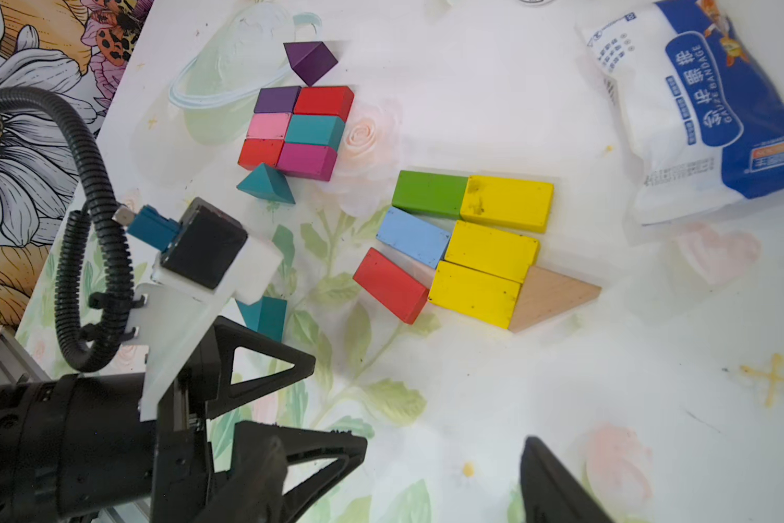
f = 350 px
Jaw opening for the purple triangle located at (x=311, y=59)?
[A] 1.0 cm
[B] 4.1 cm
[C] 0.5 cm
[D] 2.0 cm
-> B
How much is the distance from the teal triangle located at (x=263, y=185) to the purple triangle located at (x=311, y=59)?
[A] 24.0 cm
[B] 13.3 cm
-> B
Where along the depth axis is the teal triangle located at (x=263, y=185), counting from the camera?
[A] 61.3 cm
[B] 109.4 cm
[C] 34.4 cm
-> C
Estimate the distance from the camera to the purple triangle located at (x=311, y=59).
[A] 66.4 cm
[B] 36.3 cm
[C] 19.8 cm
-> B
